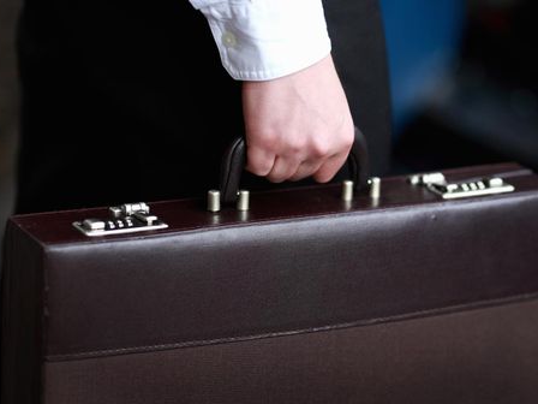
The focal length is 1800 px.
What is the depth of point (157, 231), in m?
1.315
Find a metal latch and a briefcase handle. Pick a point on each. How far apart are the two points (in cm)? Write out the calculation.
Metal latch: pixel (461, 186), depth ≈ 145.7 cm
Briefcase handle: pixel (241, 158), depth ≈ 136.1 cm
Offset in the image plane ≈ 17.6 cm
Depth offset = 145.7 − 136.1 = 9.6 cm
Total distance = √(offset in the image plane² + depth offset²) = √(17.6² + 9.6²) = 20.0 cm
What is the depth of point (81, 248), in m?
1.282
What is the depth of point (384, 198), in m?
1.430
